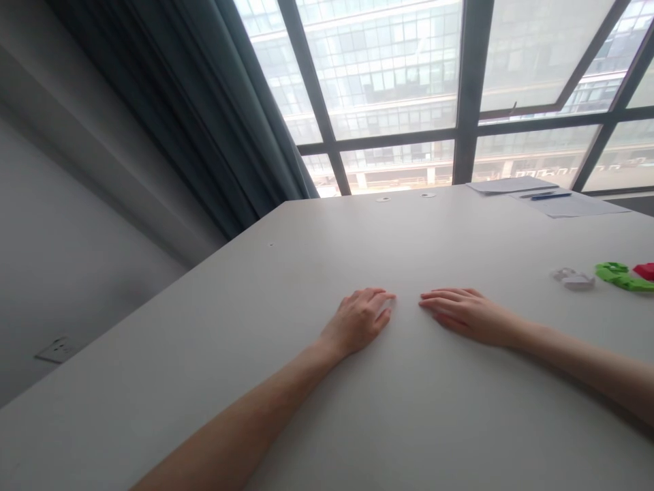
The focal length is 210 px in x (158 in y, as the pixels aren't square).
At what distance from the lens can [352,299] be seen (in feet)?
1.158

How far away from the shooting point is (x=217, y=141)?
125.9cm

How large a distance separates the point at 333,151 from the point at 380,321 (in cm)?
134.3

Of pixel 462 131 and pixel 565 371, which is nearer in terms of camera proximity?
pixel 565 371

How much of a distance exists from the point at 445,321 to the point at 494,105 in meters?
1.899

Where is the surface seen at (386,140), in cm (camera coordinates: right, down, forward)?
(34.9, -82.5, 120.4)

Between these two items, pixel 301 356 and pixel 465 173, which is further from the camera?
pixel 465 173

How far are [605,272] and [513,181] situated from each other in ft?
2.361

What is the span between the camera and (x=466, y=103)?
946mm

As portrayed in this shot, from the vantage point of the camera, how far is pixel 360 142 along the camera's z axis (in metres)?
1.234

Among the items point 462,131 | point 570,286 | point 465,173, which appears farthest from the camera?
point 465,173

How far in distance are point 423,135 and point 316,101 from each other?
0.616 meters

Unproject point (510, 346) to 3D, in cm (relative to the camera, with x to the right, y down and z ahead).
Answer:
(22.3, 16.8, 21.3)

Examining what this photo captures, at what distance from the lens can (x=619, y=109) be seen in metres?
0.725

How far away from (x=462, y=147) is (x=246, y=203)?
1341 millimetres

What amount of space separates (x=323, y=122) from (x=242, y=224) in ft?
3.059

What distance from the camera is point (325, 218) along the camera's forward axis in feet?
3.514

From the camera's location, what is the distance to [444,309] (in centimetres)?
28.3

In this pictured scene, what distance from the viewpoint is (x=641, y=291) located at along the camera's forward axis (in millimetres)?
212

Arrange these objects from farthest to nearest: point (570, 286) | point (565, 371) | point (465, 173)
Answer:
point (465, 173) → point (570, 286) → point (565, 371)

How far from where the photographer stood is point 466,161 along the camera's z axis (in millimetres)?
1103

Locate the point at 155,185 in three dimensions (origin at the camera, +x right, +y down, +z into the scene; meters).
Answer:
(-0.775, -0.384, 1.287)
